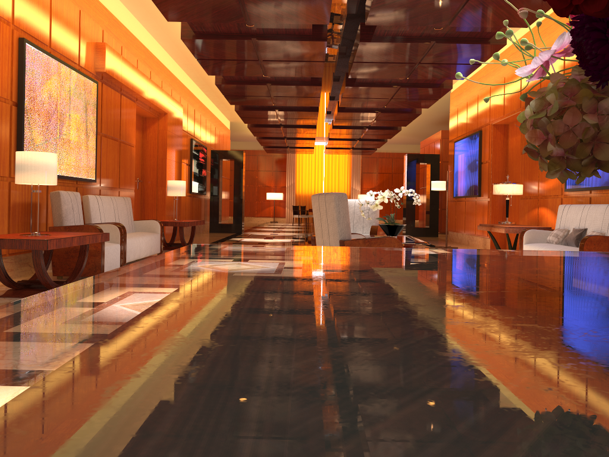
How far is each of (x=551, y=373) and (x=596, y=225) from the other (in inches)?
272

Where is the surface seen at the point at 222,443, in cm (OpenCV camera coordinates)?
(-3, 9, 21)

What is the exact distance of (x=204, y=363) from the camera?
1.01 feet

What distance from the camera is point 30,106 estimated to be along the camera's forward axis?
18.9 feet

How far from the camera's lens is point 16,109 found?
221 inches

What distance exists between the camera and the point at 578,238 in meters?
6.56

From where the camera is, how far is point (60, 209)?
18.8 ft

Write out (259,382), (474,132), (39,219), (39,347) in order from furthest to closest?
(474,132)
(39,219)
(39,347)
(259,382)

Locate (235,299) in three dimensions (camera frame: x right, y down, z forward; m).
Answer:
(-0.07, 0.09, 0.52)

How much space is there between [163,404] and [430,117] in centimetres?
1981

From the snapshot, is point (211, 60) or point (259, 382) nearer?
point (259, 382)

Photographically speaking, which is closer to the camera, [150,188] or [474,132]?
[150,188]

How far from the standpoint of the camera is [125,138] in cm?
896

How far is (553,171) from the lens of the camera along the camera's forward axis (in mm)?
559

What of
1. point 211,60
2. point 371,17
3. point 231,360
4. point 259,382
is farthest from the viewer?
point 211,60

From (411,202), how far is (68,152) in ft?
36.4

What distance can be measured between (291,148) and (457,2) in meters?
16.2

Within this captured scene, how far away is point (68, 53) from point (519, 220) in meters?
7.69

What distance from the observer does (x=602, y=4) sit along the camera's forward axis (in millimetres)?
426

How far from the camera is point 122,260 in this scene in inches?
249

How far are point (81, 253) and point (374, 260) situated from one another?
16.0 feet

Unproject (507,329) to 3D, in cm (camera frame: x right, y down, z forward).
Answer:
(16, 10, 41)

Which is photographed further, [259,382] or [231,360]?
[231,360]
